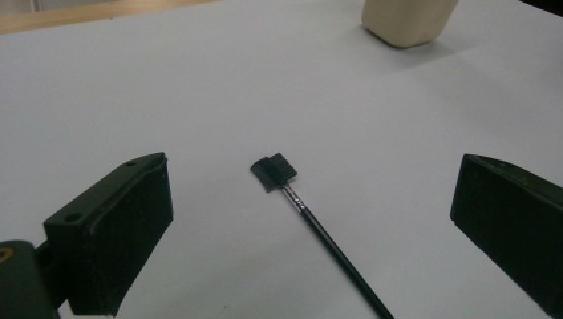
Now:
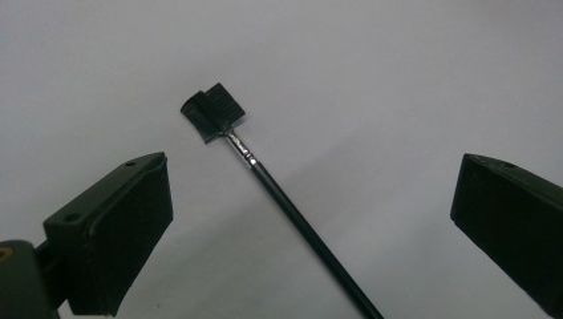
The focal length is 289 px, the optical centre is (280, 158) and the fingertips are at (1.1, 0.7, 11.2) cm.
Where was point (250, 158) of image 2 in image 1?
[300, 205]
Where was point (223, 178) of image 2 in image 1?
[279, 218]
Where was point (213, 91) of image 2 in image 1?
[274, 157]
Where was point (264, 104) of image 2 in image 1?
[312, 169]
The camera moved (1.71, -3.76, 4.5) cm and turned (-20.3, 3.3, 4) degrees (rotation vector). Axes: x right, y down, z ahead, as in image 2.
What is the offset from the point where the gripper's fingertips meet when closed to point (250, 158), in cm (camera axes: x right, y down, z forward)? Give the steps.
In image 1: (300, 205)
Lens distortion: small
With the camera's turn undone = (300, 205) rotated by (20.3, -3.3, -4) degrees = (283, 101)
Parallax in y = 101 - 158 = -57 px
Pixels from centre = 101 - 158 = -57 px
Depth = (focal length × move down - pixels from centre × move ahead) / parallax = (289 × (-3.76) - (-57) × 4.5) / (-57) = (-1086.64 - (-256.5)) / (-57) = -830.14 / (-57) = 14.6 cm
Right of the camera = (x - centre x) × depth / focal length = (250 - 280) × 14.6 / 289 = -1.5 cm
Down from the camera = (y - centre y) × depth / focal length = (158 - 158) × 14.6 / 289 = 0.0 cm
From the fingertips = (right, down, depth) - fingertips = (-1.5, 0.0, 14.6) - (1.1, 0.7, 11.2) = (-2.6, -0.7, 3.4) cm
If I closed now, would that point be between the fingertips? no
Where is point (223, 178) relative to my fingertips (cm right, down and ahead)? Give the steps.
In image 1: (279, 218)
Lens distortion: small
With the camera's turn undone = (279, 218) rotated by (20.3, -3.3, -4) degrees = (263, 115)
Parallax in y = 115 - 178 = -63 px
Pixels from centre = 115 - 158 = -43 px
Depth = (focal length × move down - pixels from centre × move ahead) / parallax = (289 × (-3.76) - (-43) × 4.5) / (-63) = (-1086.64 - (-193.5)) / (-63) = -893.14 / (-63) = 14.2 cm
Right of the camera = (x - centre x) × depth / focal length = (223 - 280) × 14.2 / 289 = -2.8 cm
Down from the camera = (y - centre y) × depth / focal length = (178 - 158) × 14.2 / 289 = 1.0 cm
From the fingertips = (right, down, depth) - fingertips = (-2.8, 1.0, 14.2) - (1.1, 0.7, 11.2) = (-3.9, 0.3, 3.0) cm
If I closed now, would that point be between the fingertips? no
